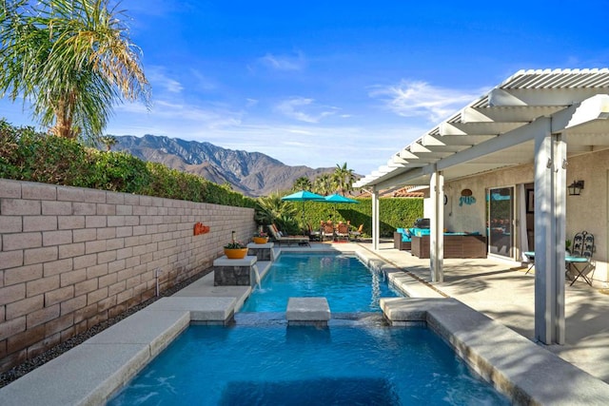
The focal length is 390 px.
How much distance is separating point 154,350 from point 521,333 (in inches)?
170

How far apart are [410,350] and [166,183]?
5785 mm

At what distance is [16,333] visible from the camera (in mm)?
3611

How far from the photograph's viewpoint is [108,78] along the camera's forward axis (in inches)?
221

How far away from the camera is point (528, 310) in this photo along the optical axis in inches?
231

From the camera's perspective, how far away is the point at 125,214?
19.5ft

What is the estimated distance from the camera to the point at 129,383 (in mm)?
3615

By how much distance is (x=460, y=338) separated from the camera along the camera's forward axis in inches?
173

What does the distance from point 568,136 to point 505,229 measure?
6.05 m

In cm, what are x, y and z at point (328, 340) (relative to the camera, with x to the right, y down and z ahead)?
(31, 178, 505)

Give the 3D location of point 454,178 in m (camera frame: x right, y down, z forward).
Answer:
(5.52, -0.91, 14.44)

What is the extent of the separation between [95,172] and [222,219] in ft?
25.4

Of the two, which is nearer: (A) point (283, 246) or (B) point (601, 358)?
(B) point (601, 358)

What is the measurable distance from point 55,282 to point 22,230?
0.78m

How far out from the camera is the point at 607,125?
17.0 ft

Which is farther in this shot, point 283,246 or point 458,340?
point 283,246

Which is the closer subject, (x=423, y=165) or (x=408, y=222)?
(x=423, y=165)

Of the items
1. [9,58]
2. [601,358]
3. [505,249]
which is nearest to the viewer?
[601,358]

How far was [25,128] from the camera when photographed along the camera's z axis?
161 inches

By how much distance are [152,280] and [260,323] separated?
2560 mm

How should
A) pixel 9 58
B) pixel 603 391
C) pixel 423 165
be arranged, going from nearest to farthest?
1. pixel 603 391
2. pixel 9 58
3. pixel 423 165

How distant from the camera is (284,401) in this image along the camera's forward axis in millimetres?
3521

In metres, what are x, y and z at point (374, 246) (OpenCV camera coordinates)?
(2.77, 1.74, 15.56)
